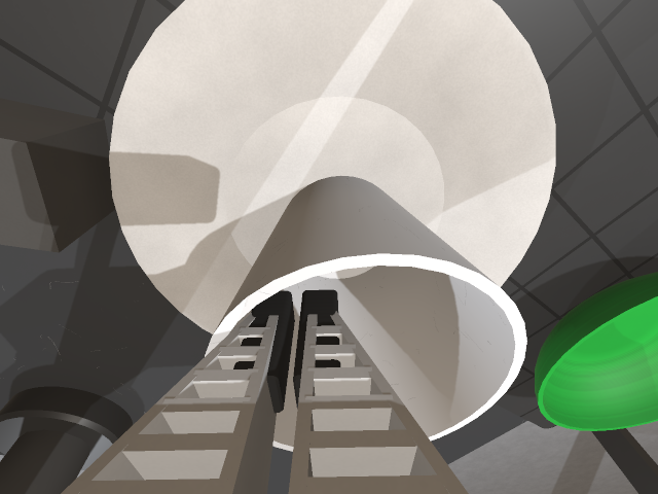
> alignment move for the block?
Correction is 8.7 cm left and 2.7 cm up.
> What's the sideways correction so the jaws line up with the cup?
Just about 3.9 cm right.
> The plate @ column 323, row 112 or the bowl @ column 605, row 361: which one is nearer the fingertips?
That's the plate.
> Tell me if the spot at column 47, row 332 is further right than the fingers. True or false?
false
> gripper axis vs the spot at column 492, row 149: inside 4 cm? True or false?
false
